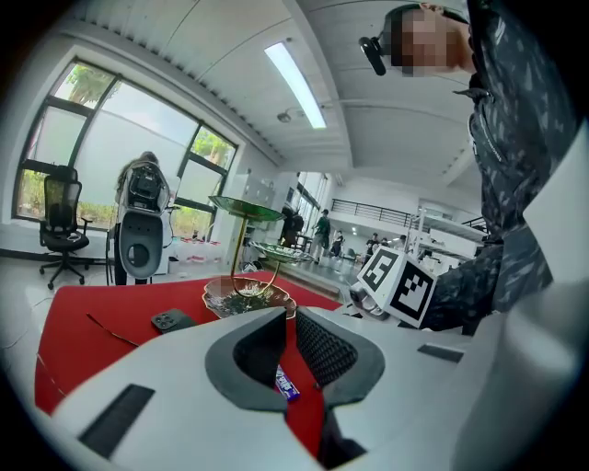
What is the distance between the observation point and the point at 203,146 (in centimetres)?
210.3

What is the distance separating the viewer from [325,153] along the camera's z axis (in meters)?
2.76

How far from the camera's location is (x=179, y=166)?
6.060 feet

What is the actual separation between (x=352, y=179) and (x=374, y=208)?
4.118ft

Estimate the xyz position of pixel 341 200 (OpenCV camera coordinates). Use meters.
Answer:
(1.712, -1.325, 4.700)

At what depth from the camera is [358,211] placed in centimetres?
451.8

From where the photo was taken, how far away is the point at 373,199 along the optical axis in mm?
4307

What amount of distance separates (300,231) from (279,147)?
7.510 feet

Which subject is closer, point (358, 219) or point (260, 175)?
point (260, 175)

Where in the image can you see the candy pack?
[286, 384]

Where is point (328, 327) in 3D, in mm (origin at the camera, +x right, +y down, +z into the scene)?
(23, 60, 81)

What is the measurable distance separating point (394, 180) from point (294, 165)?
2326 millimetres

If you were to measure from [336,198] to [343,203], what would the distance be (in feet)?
1.10

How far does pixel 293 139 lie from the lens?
2542 millimetres

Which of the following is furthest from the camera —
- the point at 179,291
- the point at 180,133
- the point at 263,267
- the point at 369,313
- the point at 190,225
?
the point at 263,267

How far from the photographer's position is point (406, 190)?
413.1 cm

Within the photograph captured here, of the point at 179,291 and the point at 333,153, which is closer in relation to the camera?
the point at 179,291

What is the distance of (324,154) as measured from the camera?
110.32 inches
